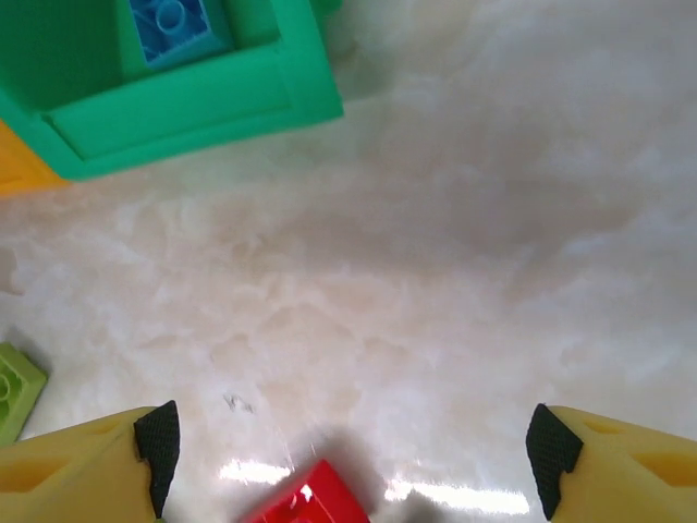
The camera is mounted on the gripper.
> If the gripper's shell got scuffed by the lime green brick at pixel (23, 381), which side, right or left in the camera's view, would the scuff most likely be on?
left
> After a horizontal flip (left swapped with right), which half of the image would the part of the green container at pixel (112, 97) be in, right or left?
right
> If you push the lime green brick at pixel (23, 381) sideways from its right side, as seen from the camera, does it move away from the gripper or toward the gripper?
away from the gripper
